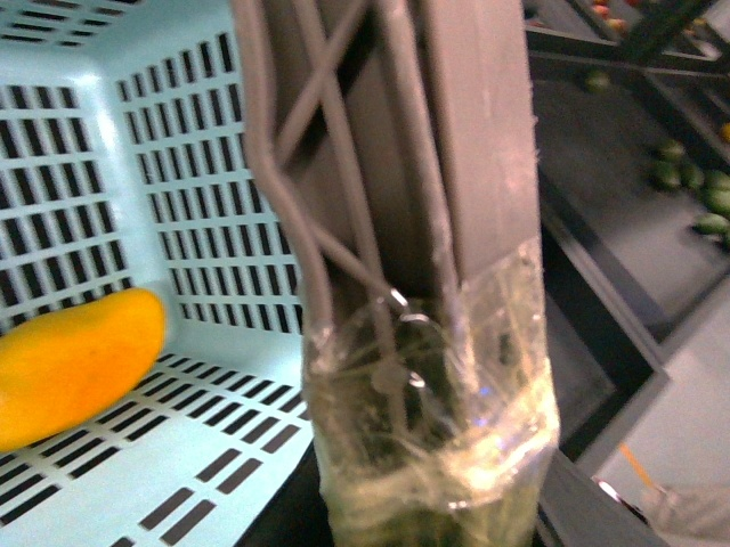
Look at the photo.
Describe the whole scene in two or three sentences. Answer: A brownish-grey ribbed gripper part with clear tape around its end reaches down through the middle of the view. On the left is a pale blue slotted basket holding a smooth yellow-orange item that looks like a mango. On the right, dark display trays hold a few blurry green items, with a pale floor below.
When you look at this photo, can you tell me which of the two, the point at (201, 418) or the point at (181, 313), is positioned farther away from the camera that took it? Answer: the point at (181, 313)
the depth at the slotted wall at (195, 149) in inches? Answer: around 10.9 inches
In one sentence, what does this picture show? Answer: A taped gripper finger is seen close up beside a light blue slotted basket with a yellow-orange fruit-like item in it, with dark produce trays in the background.
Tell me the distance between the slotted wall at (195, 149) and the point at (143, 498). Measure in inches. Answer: around 7.6 inches
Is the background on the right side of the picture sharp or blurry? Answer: It is blurry.
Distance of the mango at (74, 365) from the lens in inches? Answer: around 9.8 inches
